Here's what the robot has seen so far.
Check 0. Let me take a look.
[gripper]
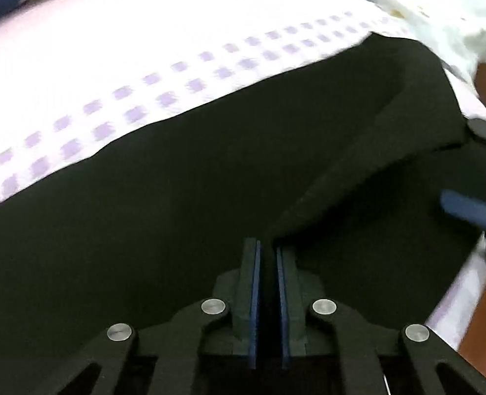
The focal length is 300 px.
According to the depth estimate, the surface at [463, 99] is 27.0 centimeters from the camera.
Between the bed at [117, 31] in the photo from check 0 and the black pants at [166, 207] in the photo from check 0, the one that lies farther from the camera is the bed.
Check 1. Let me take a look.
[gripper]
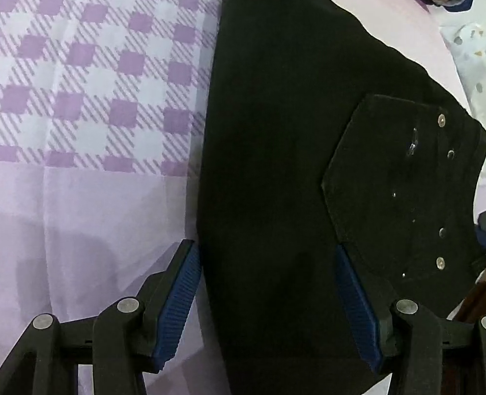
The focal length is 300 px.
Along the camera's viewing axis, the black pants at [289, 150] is 13.4 centimeters out.
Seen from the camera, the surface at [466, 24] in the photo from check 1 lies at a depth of 62.8 centimeters.
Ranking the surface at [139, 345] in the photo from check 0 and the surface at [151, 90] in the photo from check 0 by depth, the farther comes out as the surface at [151, 90] in the photo from check 0.
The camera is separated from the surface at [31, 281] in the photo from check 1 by 9.5 centimeters.
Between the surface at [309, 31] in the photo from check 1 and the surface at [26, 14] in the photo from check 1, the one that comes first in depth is the surface at [26, 14] in the photo from check 1.
